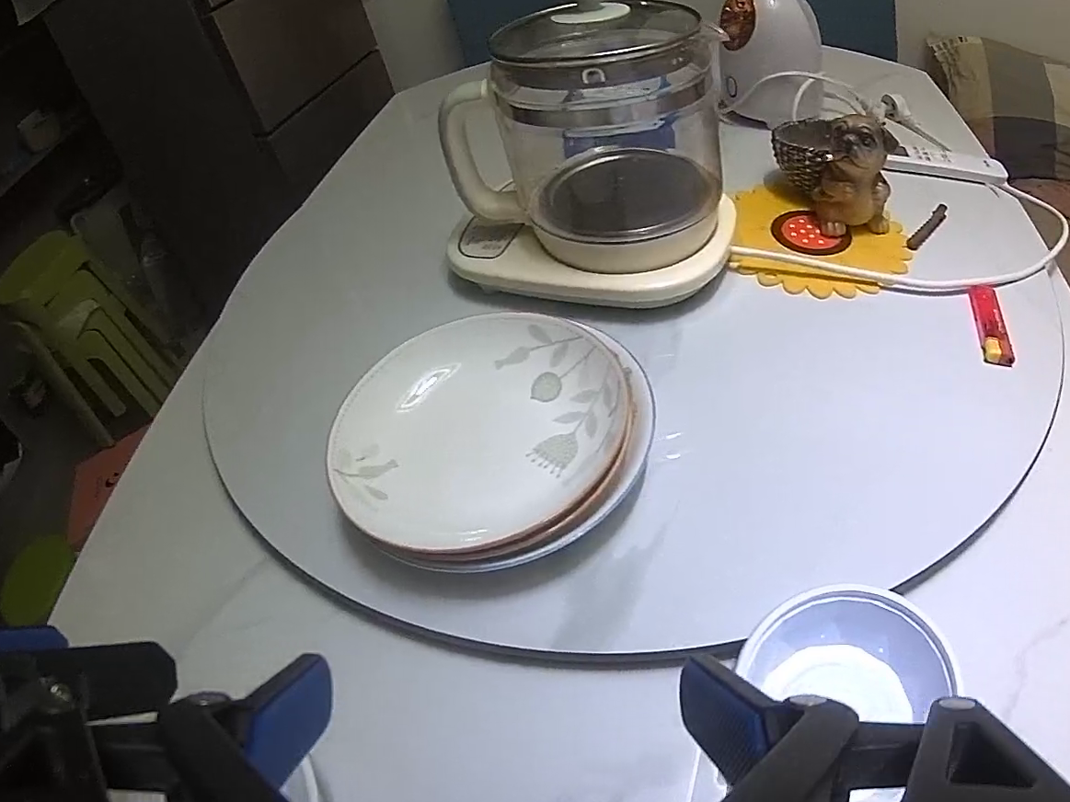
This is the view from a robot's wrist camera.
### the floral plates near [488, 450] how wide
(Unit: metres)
0.20 m

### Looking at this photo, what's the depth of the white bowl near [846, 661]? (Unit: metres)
0.33 m

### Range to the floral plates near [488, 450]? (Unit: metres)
0.42 m

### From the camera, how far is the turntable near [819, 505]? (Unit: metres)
0.37 m

